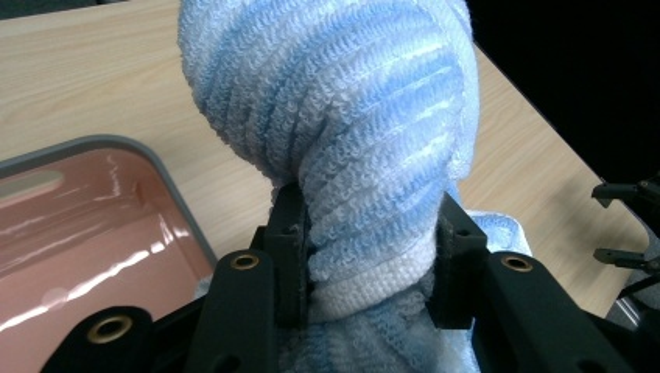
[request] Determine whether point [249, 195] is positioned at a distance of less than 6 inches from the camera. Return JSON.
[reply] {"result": false}
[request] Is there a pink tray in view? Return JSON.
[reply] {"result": true}
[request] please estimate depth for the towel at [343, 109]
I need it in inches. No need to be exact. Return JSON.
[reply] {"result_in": 3}
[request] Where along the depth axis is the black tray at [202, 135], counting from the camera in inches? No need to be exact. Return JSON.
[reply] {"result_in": null}
